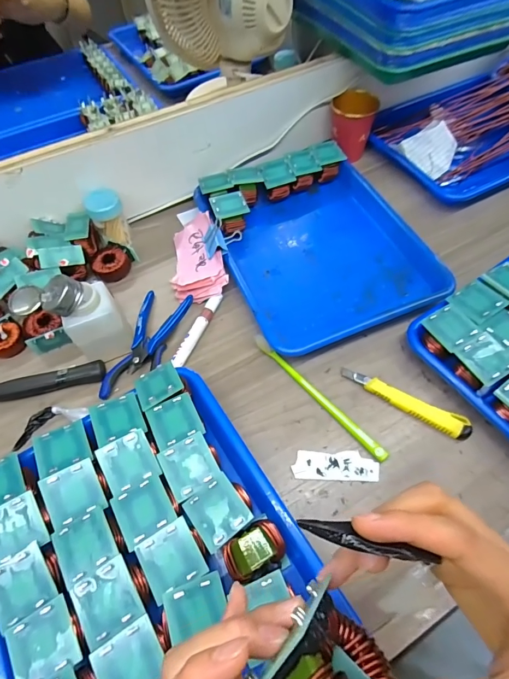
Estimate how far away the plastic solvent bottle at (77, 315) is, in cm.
40.6
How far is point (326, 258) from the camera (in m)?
0.495
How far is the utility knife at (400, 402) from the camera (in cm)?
40.4
